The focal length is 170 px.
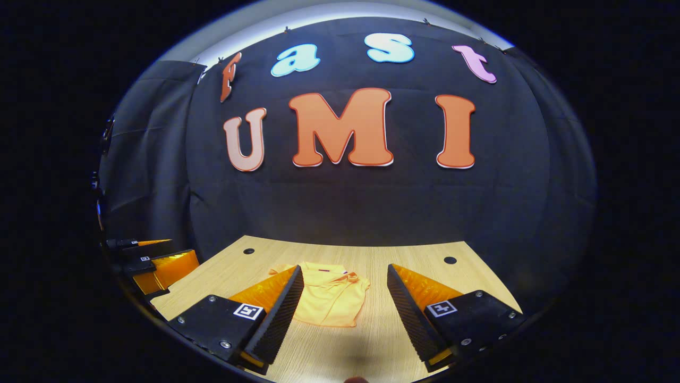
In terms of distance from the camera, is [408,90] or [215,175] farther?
[215,175]

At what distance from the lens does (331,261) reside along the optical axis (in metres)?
0.564

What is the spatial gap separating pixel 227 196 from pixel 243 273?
0.464 m

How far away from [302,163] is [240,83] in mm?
548

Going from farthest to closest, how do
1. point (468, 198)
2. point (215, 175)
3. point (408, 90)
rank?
1. point (215, 175)
2. point (468, 198)
3. point (408, 90)

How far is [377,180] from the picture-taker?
0.559 meters

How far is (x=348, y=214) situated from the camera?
2.062 ft

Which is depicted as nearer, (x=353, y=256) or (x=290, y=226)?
(x=353, y=256)

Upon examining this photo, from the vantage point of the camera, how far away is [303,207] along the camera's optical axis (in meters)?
0.652

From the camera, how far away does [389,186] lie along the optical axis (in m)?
0.559

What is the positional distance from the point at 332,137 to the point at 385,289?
0.548 m

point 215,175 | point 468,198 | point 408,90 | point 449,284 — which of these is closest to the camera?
point 449,284

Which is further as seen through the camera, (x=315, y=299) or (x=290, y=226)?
(x=290, y=226)

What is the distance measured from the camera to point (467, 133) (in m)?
0.427

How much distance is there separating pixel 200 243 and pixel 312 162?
2.574 feet

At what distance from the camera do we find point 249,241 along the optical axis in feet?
2.338

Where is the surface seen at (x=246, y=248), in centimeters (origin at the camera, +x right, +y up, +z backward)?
(-42.1, -26.3, -64.5)

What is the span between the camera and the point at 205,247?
0.666 metres

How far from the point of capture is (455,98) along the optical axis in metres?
0.389

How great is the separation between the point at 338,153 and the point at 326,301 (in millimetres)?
499

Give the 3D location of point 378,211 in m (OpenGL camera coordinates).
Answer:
(0.137, -0.065, -0.603)

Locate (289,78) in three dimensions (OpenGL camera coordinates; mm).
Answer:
(-192, 497, -469)

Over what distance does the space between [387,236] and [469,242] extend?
0.403 m
